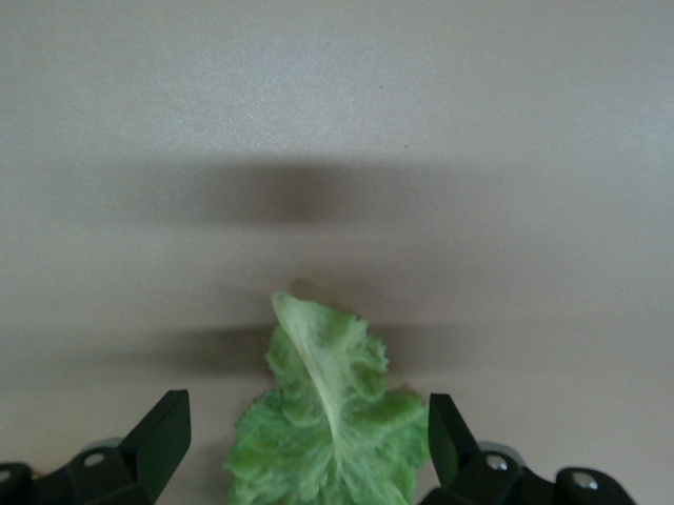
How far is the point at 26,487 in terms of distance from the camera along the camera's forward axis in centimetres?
10.0

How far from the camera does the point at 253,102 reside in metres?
0.18

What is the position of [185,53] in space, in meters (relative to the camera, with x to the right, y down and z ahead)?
(-0.067, -0.088, 0.177)

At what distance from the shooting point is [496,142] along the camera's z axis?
0.654 ft

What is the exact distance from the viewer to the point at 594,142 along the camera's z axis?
20.4 centimetres

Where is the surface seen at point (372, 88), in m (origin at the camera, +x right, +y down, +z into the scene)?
(0.015, -0.076, 0.188)

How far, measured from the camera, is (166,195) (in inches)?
7.52

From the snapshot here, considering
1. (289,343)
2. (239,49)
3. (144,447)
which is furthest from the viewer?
(289,343)

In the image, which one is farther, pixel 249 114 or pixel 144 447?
pixel 249 114

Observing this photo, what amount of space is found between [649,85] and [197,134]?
220mm

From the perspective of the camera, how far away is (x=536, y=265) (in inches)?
8.56

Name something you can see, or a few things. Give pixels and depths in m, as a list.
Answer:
- green lettuce leaf [332,420]: 0.204 m

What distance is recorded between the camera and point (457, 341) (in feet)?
0.74

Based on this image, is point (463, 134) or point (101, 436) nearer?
point (463, 134)

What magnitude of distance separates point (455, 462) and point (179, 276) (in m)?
0.15

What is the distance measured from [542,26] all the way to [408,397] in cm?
19.5

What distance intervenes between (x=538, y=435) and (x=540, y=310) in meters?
0.08

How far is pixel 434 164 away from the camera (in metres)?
0.20
